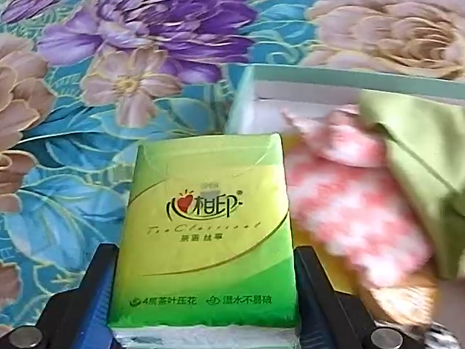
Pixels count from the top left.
Given a 0.02 m finger opening, is the green tissue pack narrow enough? Reply YES or NO. NO
To get to the green tissue pack, must the pink knitted cloth at <355, 215> move right or left in the picture? left
hey, quick one: if someone slid the pink knitted cloth at <355, 215> over to the green tissue pack, would it be getting closer to the camera or farther from it? closer
